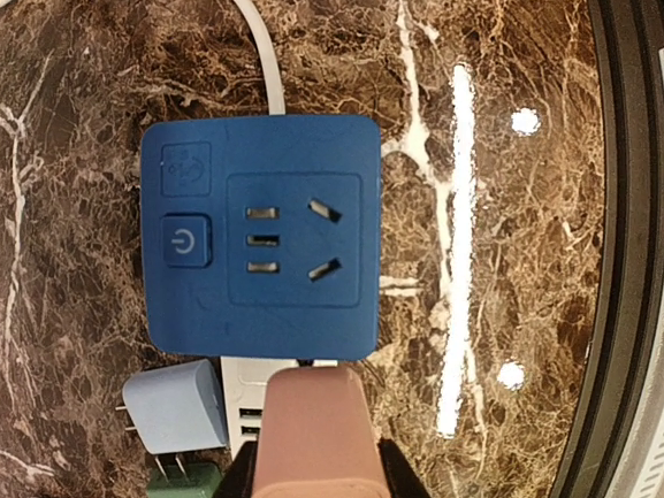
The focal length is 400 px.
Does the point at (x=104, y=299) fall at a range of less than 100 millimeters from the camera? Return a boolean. False
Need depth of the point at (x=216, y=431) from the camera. 16.6 centimeters.
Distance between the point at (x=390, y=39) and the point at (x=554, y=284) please Best guess: 15.0 centimeters.
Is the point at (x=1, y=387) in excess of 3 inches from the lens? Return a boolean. True
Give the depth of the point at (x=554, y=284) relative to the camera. 18.7 centimeters, roughly.
